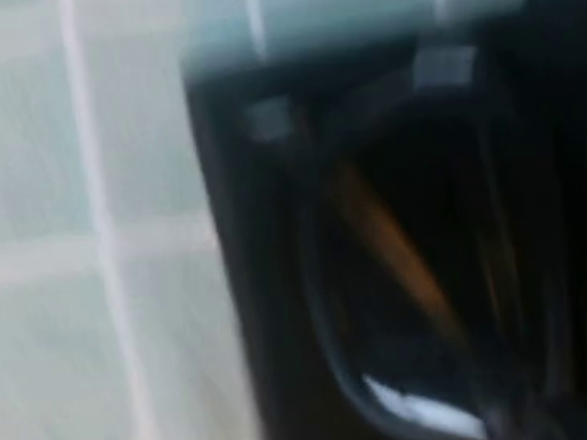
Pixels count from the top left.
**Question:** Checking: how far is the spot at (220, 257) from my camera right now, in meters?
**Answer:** 0.226 m

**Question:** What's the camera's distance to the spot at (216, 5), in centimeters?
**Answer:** 23.7 cm

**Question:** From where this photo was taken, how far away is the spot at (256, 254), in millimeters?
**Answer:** 193 mm

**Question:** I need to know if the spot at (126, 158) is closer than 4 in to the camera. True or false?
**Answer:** false

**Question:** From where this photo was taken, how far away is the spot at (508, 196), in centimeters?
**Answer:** 18.1 cm

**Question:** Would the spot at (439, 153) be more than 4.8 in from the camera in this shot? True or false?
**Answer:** true

